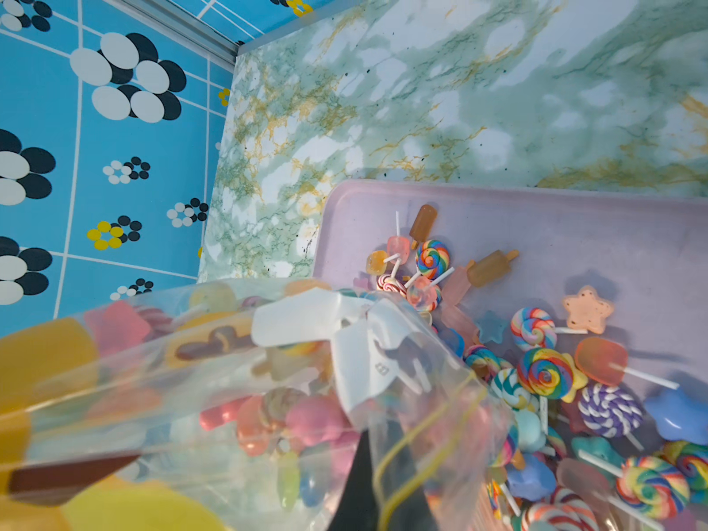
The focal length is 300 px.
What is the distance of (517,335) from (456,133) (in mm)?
149

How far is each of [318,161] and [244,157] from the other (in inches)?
7.59

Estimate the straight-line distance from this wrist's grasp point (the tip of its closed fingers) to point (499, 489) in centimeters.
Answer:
11.1

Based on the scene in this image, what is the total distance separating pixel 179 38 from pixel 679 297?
73.1 cm

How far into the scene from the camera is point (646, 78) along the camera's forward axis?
153 mm

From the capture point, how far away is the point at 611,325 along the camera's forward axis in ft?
0.501

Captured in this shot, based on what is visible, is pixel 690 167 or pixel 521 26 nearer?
pixel 690 167

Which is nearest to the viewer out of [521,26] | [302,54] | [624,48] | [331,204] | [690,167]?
[690,167]

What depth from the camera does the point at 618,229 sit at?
154mm

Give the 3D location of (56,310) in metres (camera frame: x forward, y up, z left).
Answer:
(0.527, -0.069, 0.490)

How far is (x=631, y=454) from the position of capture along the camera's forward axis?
0.465 ft

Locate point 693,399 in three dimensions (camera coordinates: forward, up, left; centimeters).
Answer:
(12.8, -5.8, -15.7)

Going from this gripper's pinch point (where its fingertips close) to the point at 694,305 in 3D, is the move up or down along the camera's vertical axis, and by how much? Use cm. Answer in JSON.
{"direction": "up", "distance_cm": 3.0}

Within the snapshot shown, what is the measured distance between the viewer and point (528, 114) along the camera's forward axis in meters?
0.194

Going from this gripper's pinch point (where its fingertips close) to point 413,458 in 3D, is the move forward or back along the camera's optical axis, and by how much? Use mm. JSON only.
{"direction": "back", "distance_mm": 22}

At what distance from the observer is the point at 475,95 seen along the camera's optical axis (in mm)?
222

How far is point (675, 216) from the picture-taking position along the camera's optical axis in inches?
5.46

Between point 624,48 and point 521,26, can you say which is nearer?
point 624,48

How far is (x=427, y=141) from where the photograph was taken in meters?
0.248

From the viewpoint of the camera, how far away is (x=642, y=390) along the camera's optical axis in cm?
14.3

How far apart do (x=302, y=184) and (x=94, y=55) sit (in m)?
0.414

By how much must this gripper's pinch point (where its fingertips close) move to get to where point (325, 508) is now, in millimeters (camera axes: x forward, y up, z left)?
(2, -25, 16)

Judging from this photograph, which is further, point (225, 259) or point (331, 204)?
point (225, 259)

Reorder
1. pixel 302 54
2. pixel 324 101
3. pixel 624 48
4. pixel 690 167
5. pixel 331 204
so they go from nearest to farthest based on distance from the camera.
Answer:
pixel 690 167, pixel 624 48, pixel 331 204, pixel 324 101, pixel 302 54

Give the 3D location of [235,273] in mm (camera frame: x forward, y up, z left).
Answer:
(468, -11, 180)

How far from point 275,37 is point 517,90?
1.318 feet

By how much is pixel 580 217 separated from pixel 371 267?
0.510 ft
